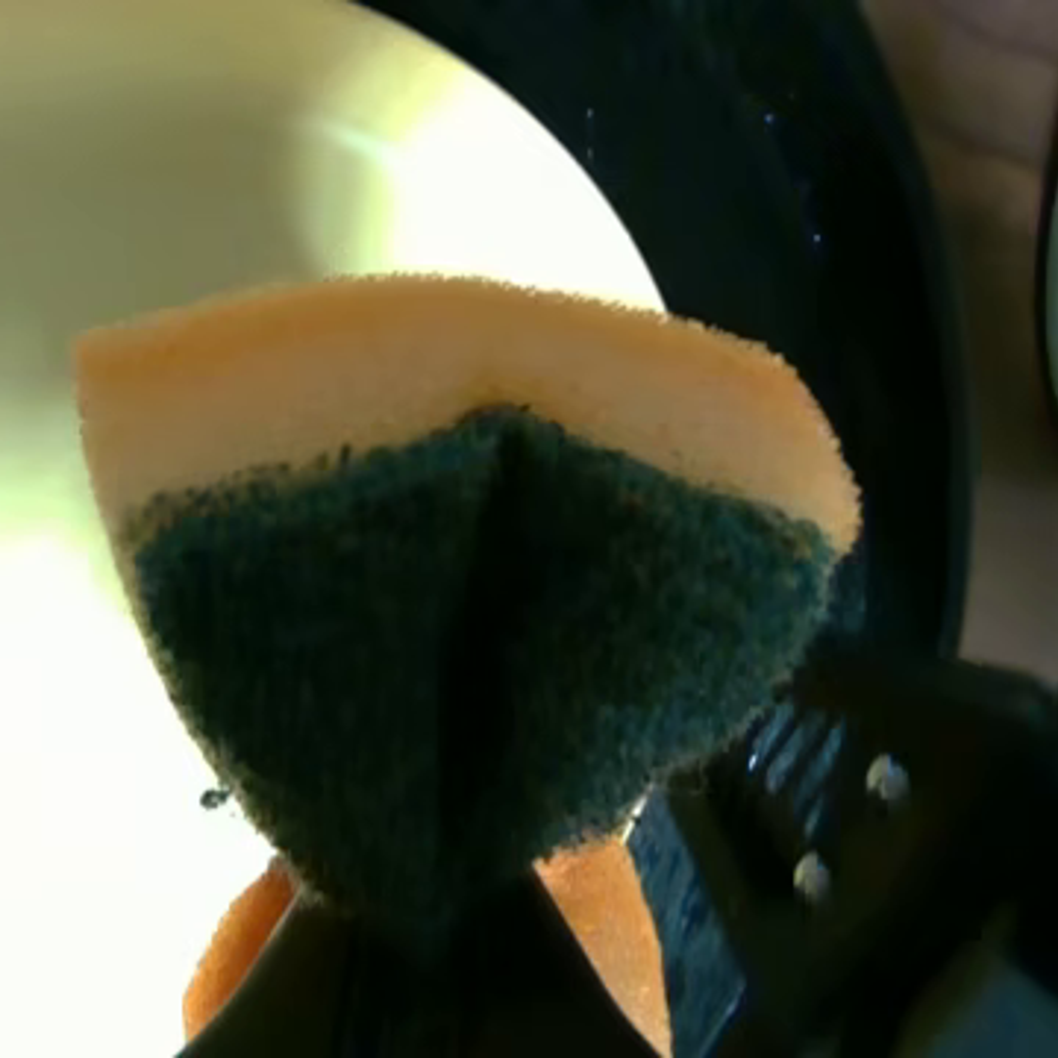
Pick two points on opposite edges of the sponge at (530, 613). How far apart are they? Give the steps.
Physical size ≈ 4.4 cm
Opposite edges: (334, 284), (638, 794)
Size in the image = √((638 - 334)² + (794 - 284)²) = 594 px
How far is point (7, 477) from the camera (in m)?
0.134
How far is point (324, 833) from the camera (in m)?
0.067
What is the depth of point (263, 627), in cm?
6.2
